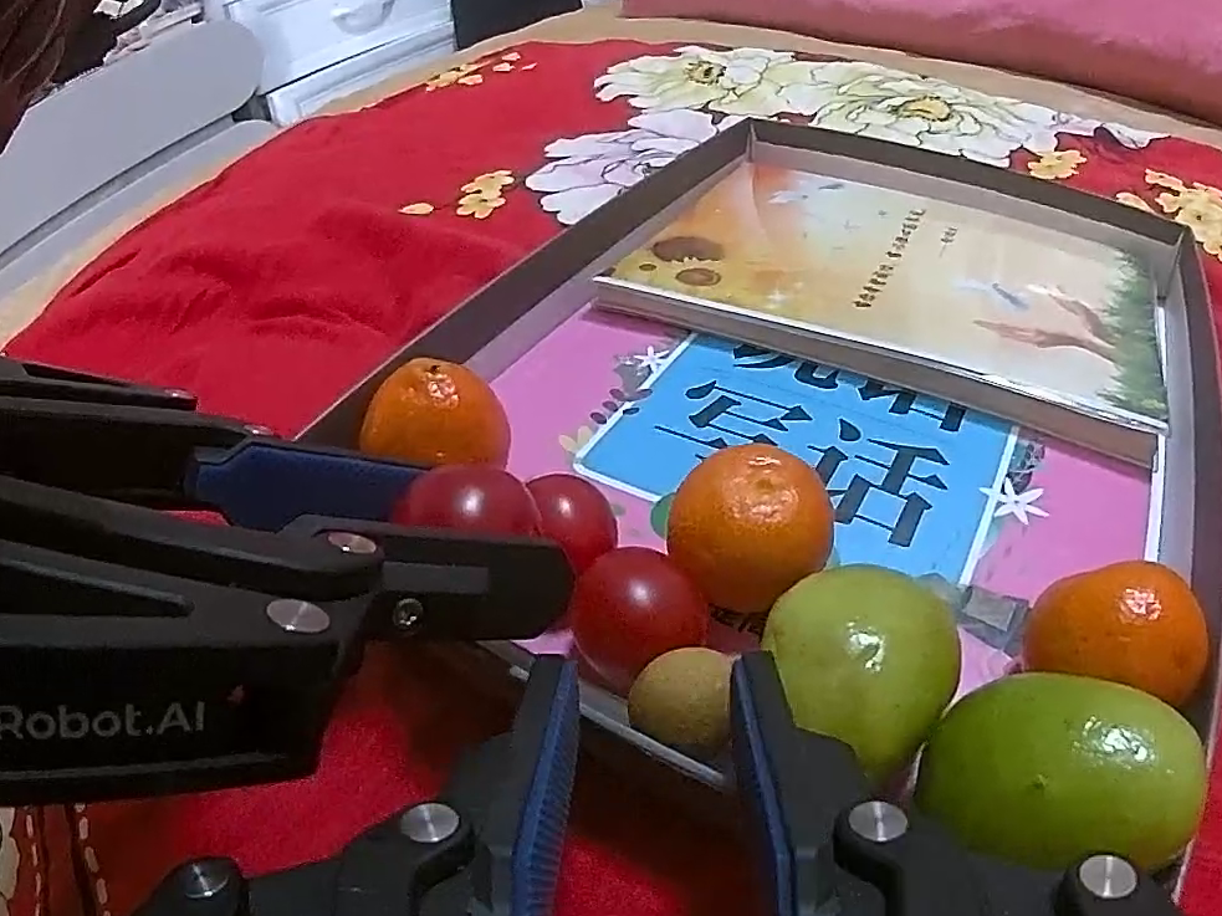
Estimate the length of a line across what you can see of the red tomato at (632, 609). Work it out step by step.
Actual span ≈ 2.7 cm
Endpoints: (575, 643), (688, 578)
Span in the image = √((688 − 575)² + (643 − 578)²) = 130 px
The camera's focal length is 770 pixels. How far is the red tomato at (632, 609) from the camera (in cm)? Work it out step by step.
Depth = focal length × actual span ÷ span in the image = 770 × 2.7 ÷ 130 = 16.0 cm
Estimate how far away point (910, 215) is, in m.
0.307
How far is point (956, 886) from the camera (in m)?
0.064
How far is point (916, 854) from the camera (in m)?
0.070
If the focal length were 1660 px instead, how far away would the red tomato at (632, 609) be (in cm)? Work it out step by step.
Depth = focal length × actual span ÷ span in the image = 1660 × 2.7 ÷ 130 = 34.5 cm
